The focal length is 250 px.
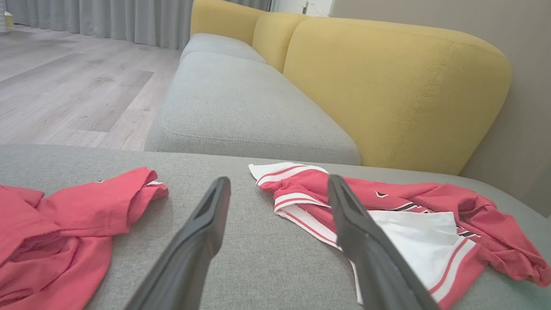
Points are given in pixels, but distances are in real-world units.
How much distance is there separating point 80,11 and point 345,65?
351.4 cm

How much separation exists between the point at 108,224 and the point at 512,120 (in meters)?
0.926

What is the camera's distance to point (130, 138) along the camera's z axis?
1.112 meters

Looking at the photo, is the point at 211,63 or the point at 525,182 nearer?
the point at 525,182

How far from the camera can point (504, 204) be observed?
19.25 inches

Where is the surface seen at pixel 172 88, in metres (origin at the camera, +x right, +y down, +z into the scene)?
(-0.325, -0.212, 0.787)

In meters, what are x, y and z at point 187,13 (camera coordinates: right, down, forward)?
(-1.122, -1.819, 3.182)

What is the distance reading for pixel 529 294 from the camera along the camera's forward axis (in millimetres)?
266

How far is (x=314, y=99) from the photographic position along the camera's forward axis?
1102 mm

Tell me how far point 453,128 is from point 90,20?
3886mm

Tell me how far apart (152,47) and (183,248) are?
3.684 m

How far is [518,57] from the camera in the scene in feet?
2.126

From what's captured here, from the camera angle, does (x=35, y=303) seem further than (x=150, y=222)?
No

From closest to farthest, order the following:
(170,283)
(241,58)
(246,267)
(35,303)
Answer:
1. (170,283)
2. (35,303)
3. (246,267)
4. (241,58)

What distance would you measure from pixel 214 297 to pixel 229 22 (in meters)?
2.786

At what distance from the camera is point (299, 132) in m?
0.650

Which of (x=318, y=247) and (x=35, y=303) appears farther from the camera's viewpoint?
(x=318, y=247)

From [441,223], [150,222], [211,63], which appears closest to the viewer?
[150,222]

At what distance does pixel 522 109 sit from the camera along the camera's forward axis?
24.85 inches

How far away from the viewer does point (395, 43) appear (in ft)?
2.280

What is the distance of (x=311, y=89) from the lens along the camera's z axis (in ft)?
3.757

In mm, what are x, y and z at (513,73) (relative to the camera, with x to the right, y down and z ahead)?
(664, -228, 659)

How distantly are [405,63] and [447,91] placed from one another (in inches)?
4.93
